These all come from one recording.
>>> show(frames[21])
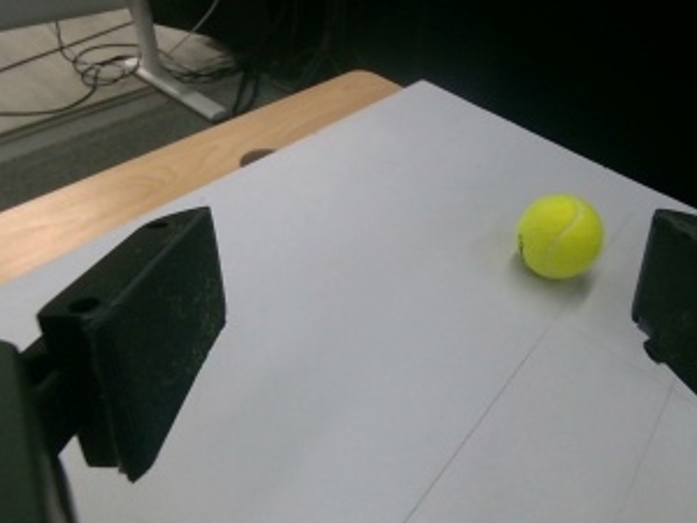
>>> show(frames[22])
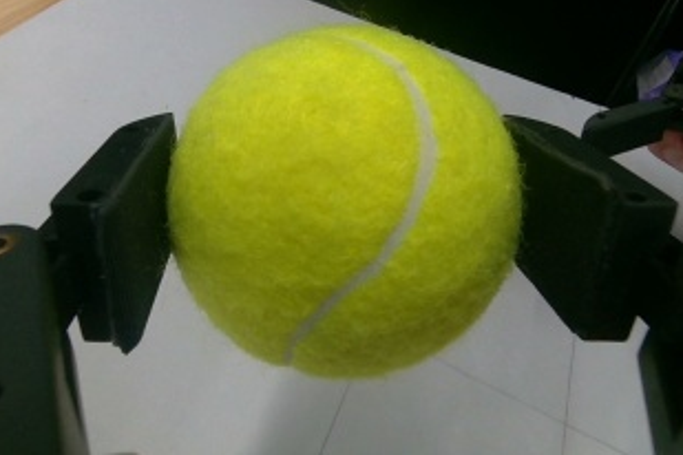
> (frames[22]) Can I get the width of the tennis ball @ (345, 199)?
About 65 millimeters
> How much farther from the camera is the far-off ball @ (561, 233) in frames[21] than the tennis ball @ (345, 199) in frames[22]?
299 millimeters
